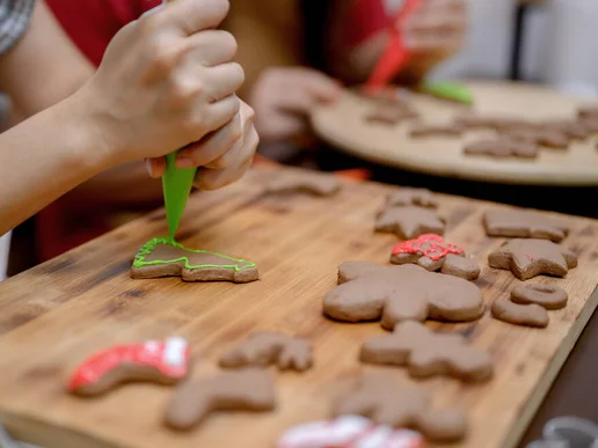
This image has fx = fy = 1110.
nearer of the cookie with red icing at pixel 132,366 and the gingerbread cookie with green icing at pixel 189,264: cookie with red icing
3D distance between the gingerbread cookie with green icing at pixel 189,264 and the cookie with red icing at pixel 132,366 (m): 0.129
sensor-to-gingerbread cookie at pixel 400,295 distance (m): 0.637
